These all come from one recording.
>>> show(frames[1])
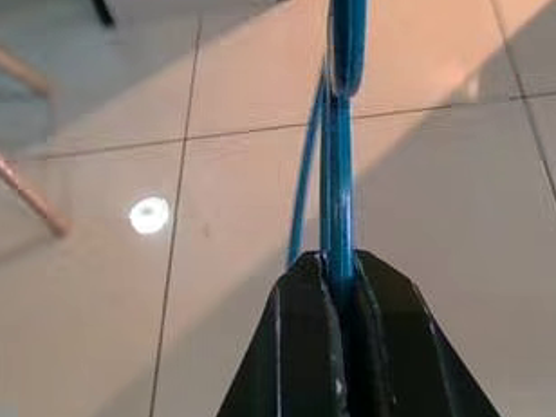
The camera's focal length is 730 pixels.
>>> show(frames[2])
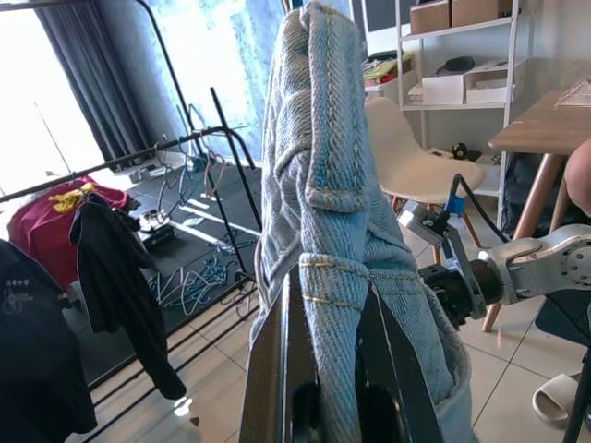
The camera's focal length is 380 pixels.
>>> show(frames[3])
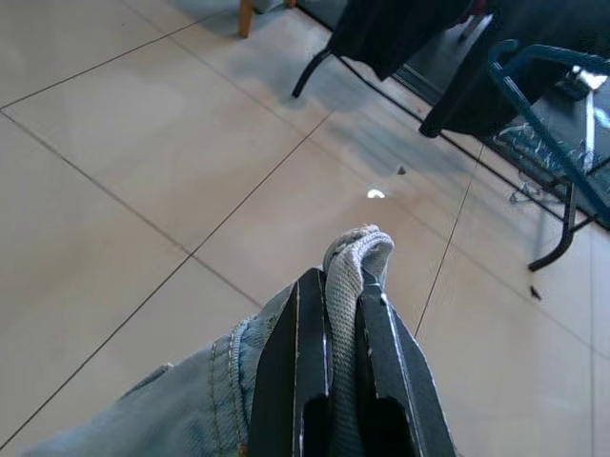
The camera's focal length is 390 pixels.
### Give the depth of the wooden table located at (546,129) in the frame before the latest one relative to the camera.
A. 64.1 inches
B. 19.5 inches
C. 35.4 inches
C. 35.4 inches

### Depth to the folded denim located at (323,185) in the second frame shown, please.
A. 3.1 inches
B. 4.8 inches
A. 3.1 inches

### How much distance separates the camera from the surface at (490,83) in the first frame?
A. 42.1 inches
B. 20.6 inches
A. 42.1 inches

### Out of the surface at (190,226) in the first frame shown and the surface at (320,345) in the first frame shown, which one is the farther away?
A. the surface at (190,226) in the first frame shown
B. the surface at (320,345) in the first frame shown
A. the surface at (190,226) in the first frame shown

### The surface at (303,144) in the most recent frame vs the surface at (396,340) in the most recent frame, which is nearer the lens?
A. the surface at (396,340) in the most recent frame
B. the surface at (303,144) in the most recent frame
A. the surface at (396,340) in the most recent frame

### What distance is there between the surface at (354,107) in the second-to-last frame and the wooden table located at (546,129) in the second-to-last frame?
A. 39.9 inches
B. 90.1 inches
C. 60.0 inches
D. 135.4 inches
A. 39.9 inches

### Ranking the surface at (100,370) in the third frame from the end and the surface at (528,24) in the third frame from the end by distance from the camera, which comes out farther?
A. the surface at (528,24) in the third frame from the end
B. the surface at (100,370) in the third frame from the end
A. the surface at (528,24) in the third frame from the end

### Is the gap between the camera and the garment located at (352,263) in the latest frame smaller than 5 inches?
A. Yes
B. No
A. Yes

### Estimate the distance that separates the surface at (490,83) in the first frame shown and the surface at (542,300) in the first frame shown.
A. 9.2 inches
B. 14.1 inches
B. 14.1 inches

